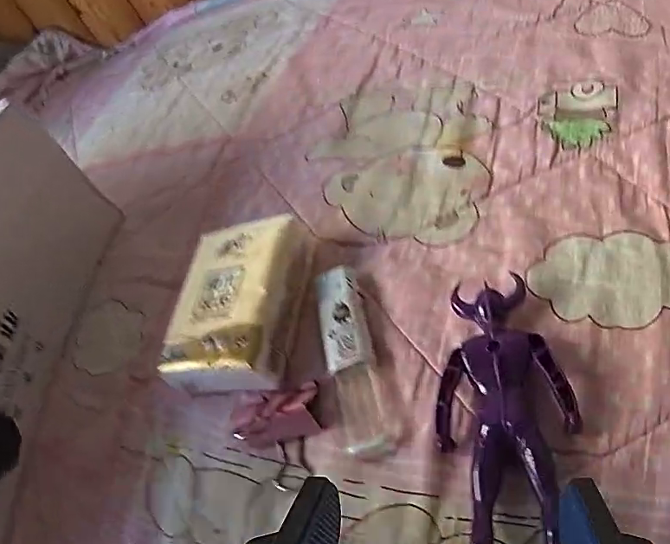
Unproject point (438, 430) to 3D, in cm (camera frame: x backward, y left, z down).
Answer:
(-17.0, -3.4, 5.3)

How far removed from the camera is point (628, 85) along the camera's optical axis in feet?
0.768

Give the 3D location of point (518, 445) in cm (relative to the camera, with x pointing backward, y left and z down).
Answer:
(-15.2, -5.6, 5.4)

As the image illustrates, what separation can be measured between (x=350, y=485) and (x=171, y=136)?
0.305 metres

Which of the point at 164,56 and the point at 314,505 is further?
the point at 164,56

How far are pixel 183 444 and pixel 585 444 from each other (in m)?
0.164

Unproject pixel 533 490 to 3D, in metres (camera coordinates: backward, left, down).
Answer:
(-0.144, -0.059, 0.066)

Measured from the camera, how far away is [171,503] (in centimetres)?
20.5

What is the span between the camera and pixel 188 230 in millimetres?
304

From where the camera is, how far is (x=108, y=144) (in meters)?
0.440

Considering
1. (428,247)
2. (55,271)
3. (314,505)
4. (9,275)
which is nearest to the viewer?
(314,505)

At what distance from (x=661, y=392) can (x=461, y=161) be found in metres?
0.142

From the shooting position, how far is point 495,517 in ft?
0.489

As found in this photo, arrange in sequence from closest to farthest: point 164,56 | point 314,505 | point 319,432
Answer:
point 314,505
point 319,432
point 164,56

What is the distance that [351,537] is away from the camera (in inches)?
6.52

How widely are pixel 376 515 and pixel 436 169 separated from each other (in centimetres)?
15.9

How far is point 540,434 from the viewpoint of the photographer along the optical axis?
0.152m

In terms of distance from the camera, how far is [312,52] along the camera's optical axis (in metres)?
0.373

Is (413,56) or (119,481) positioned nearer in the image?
(119,481)

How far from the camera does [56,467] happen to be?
0.250 metres

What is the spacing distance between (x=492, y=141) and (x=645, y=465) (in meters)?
0.166

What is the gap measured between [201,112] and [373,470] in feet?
1.009

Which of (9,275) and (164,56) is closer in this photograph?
(9,275)
